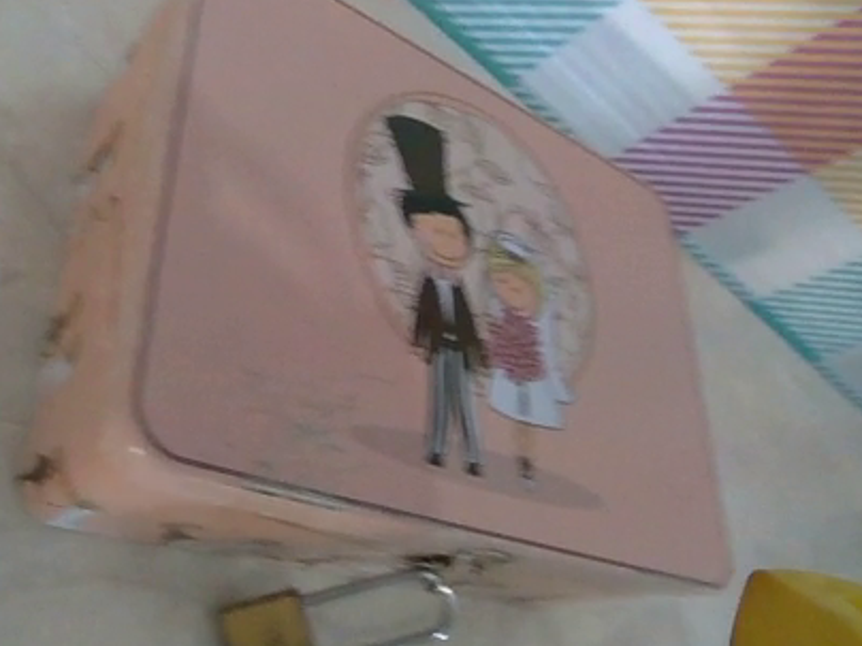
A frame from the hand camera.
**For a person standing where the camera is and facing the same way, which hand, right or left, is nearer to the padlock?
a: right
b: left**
b

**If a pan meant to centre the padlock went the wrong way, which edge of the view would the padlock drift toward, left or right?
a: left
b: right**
a

